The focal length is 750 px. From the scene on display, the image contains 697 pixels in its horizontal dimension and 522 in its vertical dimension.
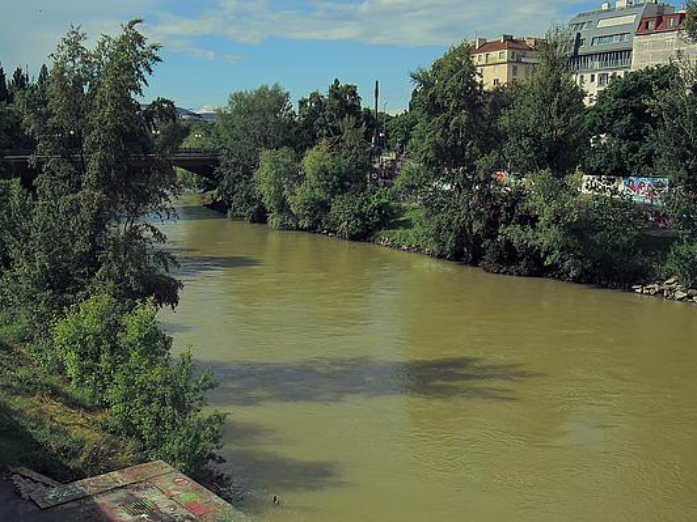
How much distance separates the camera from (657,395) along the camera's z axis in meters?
25.3

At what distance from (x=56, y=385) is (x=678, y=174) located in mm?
33119

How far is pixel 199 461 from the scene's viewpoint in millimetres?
16619

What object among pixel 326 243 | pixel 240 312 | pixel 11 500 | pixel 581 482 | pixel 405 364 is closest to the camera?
pixel 11 500

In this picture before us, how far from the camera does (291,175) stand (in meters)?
68.9

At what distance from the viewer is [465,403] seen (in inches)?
954

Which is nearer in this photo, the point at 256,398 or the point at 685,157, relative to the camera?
the point at 256,398

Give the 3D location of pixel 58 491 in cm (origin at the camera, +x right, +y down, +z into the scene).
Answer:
(-537, 427, 1354)

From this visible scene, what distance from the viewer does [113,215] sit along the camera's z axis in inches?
927

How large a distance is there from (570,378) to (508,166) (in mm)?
24880

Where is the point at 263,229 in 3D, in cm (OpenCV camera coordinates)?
(-813, -302, 7140)

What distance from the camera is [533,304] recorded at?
39.2 meters

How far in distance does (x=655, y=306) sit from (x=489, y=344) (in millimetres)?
12125

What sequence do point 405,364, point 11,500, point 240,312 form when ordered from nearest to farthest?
point 11,500
point 405,364
point 240,312

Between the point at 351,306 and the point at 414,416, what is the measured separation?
15095mm

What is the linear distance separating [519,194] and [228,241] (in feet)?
86.3

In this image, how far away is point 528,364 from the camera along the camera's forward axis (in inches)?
1130

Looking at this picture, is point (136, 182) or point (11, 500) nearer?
point (11, 500)

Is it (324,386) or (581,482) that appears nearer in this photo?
(581,482)

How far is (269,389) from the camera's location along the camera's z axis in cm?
2464

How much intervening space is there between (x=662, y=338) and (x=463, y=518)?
19185 mm

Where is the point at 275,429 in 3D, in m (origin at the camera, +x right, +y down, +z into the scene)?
(-2.10, 4.87, 21.45)

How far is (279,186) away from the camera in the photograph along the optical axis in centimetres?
6962
